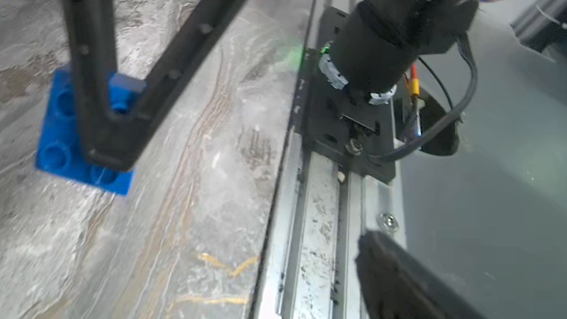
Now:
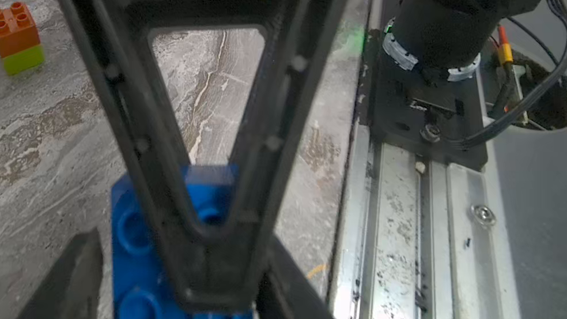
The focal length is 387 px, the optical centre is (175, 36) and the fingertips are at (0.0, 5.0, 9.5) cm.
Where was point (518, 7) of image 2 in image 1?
[435, 47]
